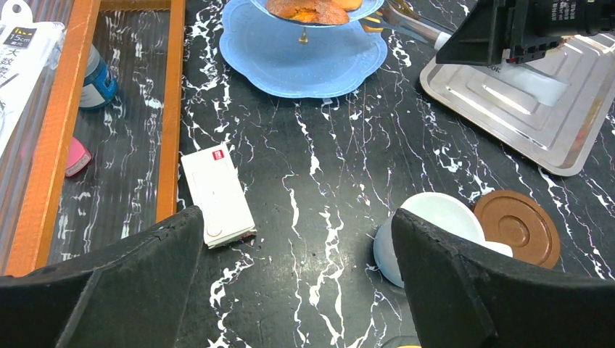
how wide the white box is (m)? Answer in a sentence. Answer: I'd say 0.053 m.
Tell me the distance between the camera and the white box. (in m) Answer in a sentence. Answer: The camera is 0.351 m from the white box.
